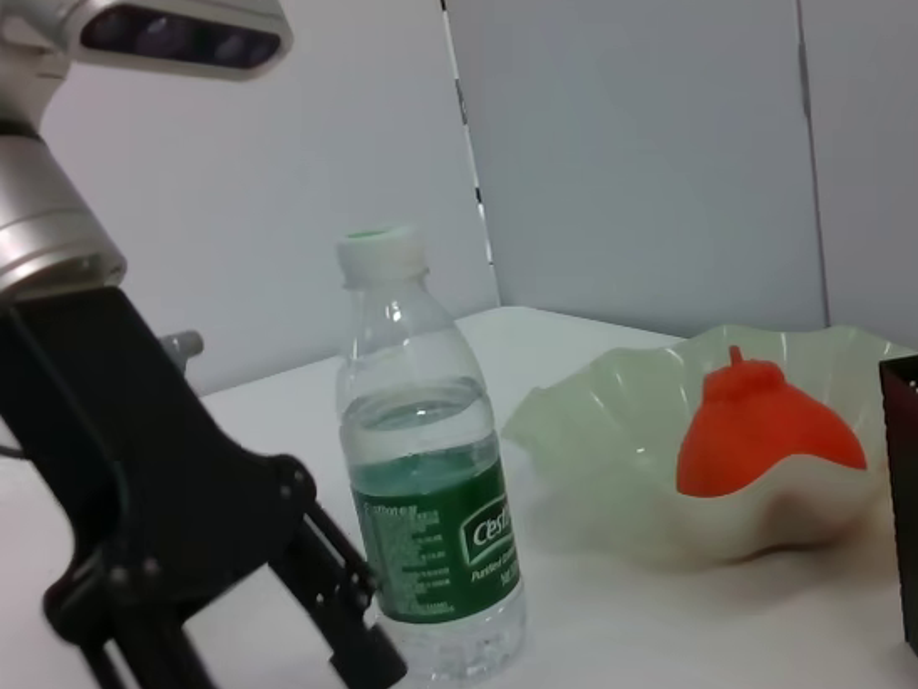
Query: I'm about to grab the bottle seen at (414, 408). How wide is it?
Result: About 5.8 cm
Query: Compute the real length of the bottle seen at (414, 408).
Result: About 17.8 cm
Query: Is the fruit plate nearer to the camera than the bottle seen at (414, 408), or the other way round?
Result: The bottle
